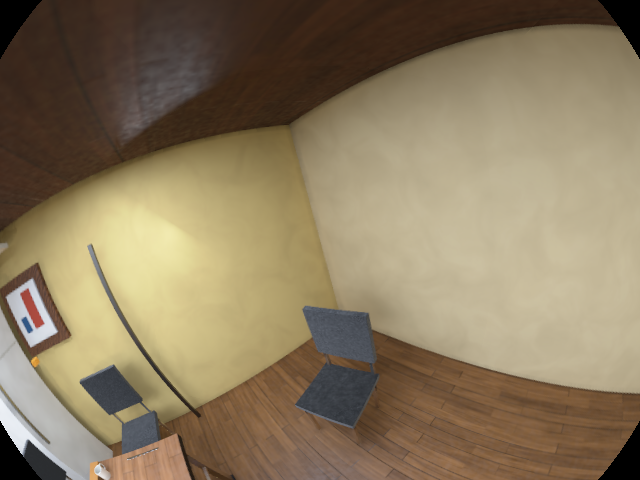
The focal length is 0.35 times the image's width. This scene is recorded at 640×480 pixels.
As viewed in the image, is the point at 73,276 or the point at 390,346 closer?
the point at 73,276

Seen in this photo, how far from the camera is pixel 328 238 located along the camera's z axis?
251.9cm

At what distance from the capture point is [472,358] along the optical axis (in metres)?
1.501

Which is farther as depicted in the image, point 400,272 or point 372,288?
point 372,288

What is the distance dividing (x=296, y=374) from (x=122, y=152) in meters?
2.657

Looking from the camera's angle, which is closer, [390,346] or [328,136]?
[328,136]

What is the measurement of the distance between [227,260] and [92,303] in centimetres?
142.9

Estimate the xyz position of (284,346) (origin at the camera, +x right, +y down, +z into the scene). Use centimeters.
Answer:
(-42.4, 127.3, 241.8)

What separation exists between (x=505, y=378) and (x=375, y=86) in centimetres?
267.4

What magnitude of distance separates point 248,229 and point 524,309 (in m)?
2.475

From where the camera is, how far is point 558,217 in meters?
0.739

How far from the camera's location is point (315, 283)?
2653 millimetres

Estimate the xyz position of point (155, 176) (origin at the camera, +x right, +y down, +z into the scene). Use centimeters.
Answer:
(-142.0, -54.8, 149.0)

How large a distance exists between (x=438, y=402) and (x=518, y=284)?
114.3cm

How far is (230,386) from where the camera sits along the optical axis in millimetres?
1982

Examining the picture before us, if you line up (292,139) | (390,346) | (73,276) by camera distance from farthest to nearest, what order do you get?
(292,139), (390,346), (73,276)

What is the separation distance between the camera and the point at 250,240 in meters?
2.113

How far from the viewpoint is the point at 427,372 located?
165.9cm

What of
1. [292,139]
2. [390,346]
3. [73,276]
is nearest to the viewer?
[73,276]

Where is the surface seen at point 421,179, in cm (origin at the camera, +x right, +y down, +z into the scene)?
(72.1, -43.0, 142.2)

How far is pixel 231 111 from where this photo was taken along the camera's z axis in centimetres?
138.5

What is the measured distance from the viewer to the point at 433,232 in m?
1.501

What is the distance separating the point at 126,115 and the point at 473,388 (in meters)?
3.121
